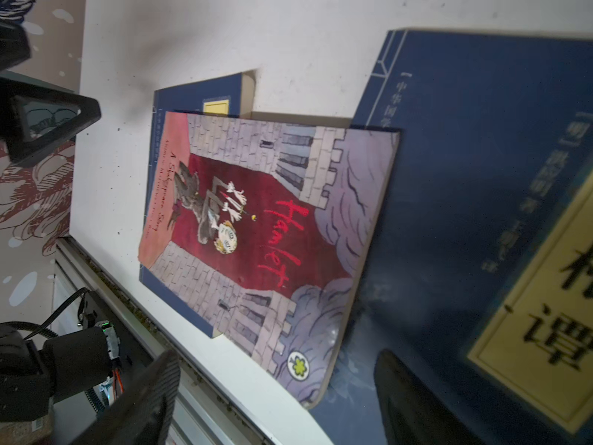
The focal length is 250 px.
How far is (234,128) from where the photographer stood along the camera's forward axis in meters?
0.168

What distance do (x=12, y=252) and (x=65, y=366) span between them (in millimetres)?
341

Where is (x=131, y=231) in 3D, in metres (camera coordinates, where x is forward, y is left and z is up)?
(0.288, 0.200, -0.011)

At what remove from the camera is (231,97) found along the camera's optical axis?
0.583 feet

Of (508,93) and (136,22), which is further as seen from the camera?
(136,22)

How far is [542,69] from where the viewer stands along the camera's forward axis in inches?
3.66

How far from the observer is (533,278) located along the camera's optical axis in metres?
0.093

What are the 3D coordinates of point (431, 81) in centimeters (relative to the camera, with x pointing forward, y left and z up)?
(11.2, -5.8, 5.7)

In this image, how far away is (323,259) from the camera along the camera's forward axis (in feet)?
0.435

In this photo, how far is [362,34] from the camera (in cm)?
13.8

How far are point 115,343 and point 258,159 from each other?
0.929 ft

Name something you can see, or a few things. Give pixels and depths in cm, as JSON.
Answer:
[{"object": "grey-and-red illustrated book", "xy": [261, 231], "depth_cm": 15.5}]

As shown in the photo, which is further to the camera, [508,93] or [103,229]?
[103,229]

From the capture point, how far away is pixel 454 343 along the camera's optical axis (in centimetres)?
10.5

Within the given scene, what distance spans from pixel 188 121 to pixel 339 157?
138mm

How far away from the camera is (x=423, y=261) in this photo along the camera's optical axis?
4.43 inches

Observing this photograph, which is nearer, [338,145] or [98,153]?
[338,145]

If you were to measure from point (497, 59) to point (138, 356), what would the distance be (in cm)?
35.4
